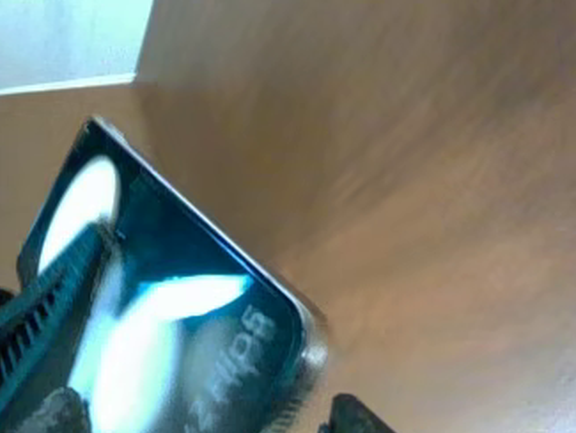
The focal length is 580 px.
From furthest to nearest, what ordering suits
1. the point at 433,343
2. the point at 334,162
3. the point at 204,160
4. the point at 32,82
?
the point at 32,82
the point at 204,160
the point at 334,162
the point at 433,343

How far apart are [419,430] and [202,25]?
45.8 cm

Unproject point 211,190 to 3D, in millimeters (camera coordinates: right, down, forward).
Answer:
(-90, -30, 664)

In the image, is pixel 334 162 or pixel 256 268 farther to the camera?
pixel 334 162

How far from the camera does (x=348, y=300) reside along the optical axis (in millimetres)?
431

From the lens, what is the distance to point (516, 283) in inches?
11.48

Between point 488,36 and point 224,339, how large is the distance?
22.9 centimetres

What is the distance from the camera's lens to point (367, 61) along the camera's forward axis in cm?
37.2

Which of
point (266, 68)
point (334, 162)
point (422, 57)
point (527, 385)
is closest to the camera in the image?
point (527, 385)

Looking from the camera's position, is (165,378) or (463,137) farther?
(463,137)

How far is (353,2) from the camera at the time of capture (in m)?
0.375

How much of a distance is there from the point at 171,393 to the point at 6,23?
745mm

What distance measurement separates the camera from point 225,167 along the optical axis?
0.619 m

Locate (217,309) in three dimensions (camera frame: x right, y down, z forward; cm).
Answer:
(-1.5, 2.0, 12.1)

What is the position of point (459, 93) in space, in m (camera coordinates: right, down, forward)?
(0.086, -0.063, 0.307)

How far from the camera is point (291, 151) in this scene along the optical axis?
1.574ft

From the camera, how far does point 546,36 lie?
0.849 ft

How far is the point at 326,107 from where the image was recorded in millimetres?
420

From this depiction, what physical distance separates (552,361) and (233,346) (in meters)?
0.216

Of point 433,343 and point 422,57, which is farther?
point 433,343

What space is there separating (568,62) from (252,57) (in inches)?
12.52

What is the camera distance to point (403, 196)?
0.358 m

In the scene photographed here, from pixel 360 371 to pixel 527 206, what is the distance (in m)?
0.197
